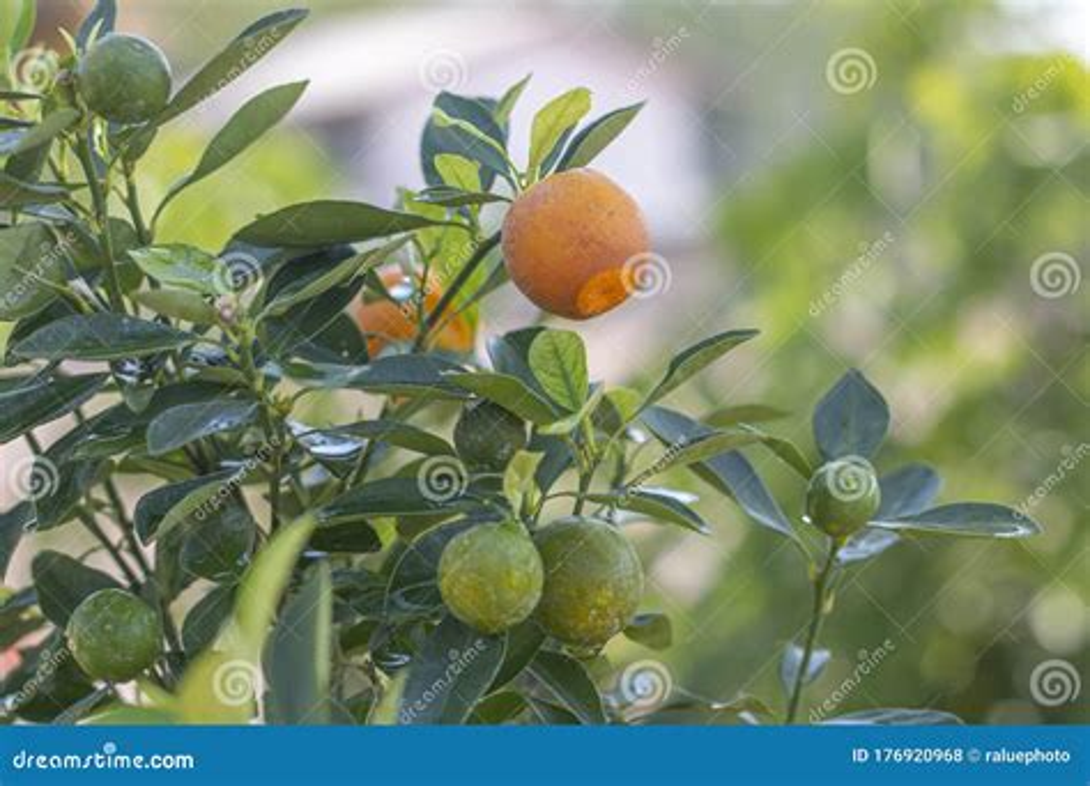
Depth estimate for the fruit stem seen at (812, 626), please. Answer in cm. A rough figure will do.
About 74 centimeters.
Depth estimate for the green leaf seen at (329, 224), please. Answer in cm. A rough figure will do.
About 67 centimeters.
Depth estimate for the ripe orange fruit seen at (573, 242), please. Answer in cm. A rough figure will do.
About 67 centimeters.
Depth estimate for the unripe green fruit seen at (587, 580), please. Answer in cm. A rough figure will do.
About 63 centimeters.
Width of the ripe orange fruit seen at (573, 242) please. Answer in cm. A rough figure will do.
It measures about 4 centimeters.
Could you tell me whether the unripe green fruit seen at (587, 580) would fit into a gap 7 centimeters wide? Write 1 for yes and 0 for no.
1
